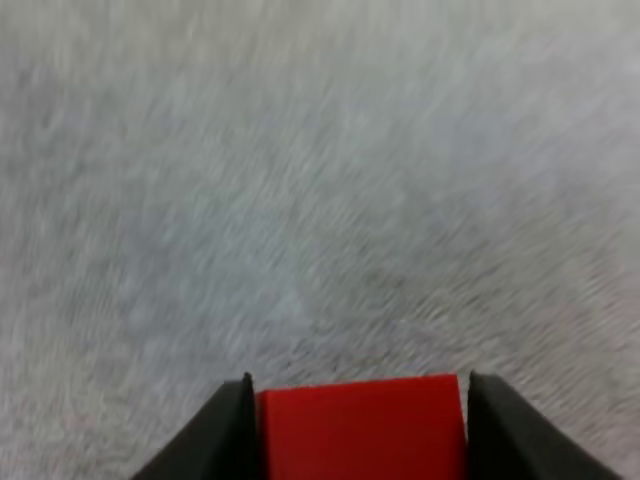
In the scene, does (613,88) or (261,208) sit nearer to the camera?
(261,208)

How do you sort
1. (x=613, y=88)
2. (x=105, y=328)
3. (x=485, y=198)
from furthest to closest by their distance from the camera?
(x=613, y=88)
(x=485, y=198)
(x=105, y=328)

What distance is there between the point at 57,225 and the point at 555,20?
0.667 feet

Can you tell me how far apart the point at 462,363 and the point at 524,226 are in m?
0.056

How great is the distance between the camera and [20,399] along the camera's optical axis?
16.7 centimetres

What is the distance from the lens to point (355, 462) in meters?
0.100

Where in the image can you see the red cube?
(359, 427)

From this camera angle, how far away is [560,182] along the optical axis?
22.6 cm

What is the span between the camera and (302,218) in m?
0.200

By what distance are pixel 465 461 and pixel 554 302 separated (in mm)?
123

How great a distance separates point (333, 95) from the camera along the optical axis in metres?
0.216

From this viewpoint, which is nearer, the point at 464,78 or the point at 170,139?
the point at 170,139

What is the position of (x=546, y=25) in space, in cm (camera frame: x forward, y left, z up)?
(24.7, -8.8, 9.0)

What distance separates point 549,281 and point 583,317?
0.055 feet

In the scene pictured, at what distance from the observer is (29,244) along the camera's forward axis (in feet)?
0.585

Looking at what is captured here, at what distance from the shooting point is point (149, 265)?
0.605 feet

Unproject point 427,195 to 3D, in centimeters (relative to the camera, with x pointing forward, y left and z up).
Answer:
(21.3, -3.5, 1.9)

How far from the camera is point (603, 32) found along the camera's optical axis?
25.2 centimetres
